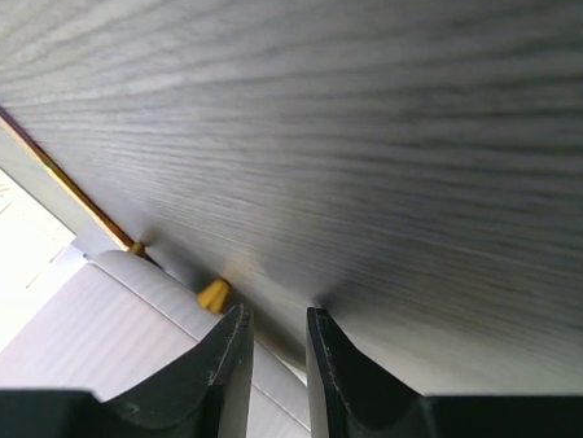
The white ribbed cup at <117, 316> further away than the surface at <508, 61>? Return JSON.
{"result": true}
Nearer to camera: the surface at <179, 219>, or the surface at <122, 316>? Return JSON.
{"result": "surface at <179, 219>"}
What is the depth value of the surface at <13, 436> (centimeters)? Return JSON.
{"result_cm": 3.2}
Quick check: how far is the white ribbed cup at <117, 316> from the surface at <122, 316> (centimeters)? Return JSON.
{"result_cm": 0.2}
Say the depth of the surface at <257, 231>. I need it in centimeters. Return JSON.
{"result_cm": 12.6}
